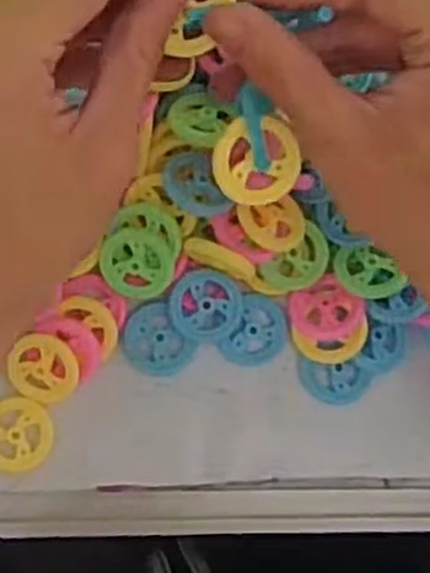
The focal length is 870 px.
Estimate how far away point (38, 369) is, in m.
0.34
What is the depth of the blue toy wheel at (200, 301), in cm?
35.5
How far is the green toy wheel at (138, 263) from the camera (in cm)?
34.6
